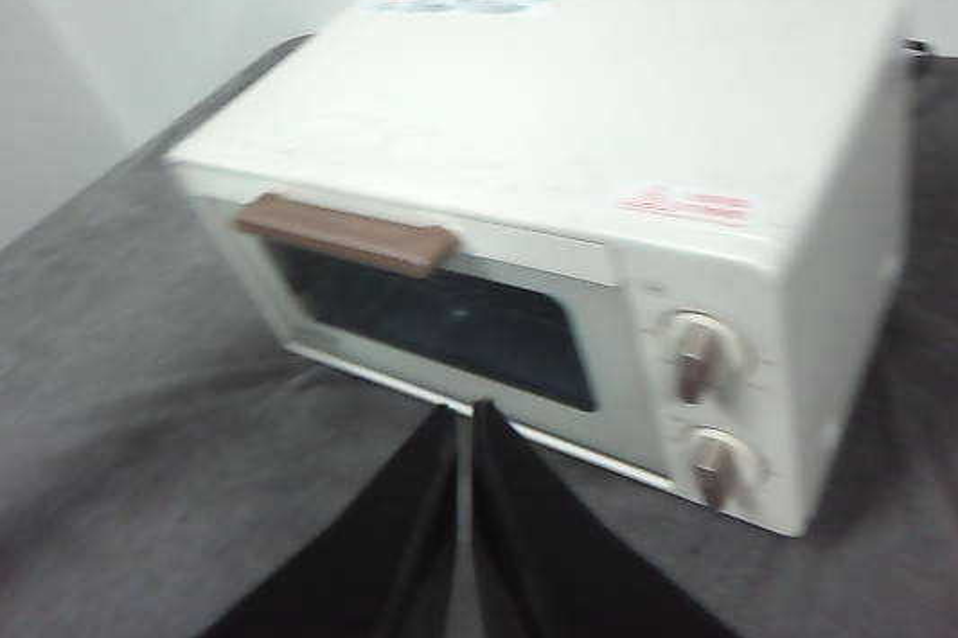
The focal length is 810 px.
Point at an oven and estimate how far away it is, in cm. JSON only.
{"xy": [568, 247], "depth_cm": 33.8}
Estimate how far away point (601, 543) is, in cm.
8.1
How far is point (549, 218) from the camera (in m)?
0.338
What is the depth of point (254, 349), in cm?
64.4
